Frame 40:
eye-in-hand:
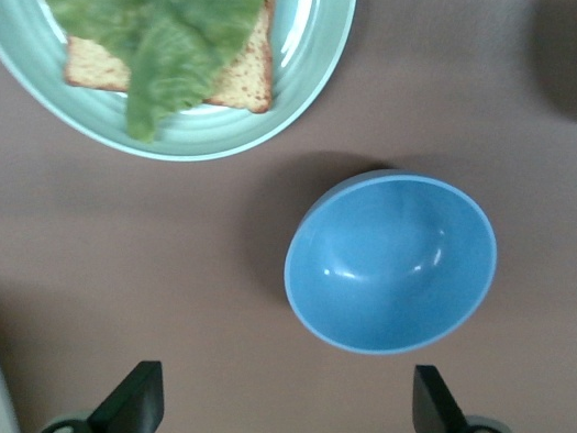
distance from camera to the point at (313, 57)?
approx. 24.7cm
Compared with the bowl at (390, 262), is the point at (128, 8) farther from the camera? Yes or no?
no
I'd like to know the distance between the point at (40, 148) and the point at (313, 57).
approx. 18.9cm
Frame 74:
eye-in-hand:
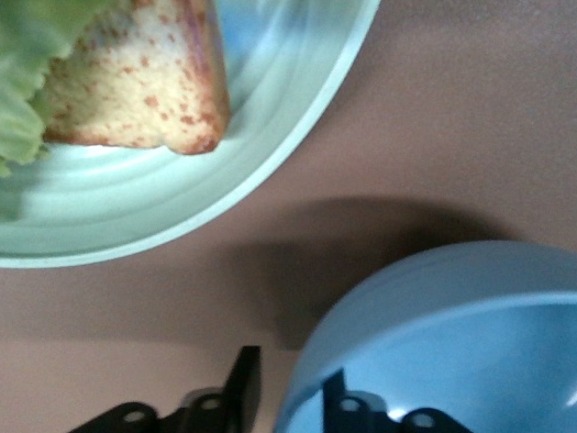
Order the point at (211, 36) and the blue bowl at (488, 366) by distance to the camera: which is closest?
the point at (211, 36)
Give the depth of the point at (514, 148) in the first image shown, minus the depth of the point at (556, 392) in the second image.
13.3cm
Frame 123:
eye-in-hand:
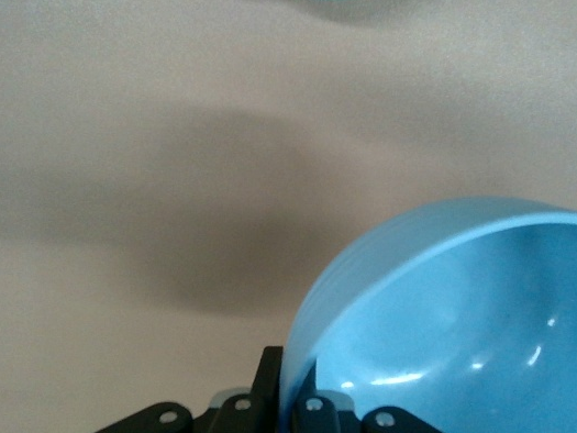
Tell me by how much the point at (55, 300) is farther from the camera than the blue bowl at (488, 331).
approx. 10.6cm
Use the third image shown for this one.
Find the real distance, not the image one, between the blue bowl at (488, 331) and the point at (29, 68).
approx. 25.8cm
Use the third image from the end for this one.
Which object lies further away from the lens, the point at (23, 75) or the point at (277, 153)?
the point at (277, 153)
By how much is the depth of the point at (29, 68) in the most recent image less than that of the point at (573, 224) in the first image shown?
8.3cm
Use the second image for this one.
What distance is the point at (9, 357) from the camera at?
approx. 18.7cm
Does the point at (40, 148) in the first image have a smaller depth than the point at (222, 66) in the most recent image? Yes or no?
no
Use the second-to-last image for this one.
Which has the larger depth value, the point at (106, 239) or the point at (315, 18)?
the point at (106, 239)
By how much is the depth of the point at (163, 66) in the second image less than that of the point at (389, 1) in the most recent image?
13.1cm
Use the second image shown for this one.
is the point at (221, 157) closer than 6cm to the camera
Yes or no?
no
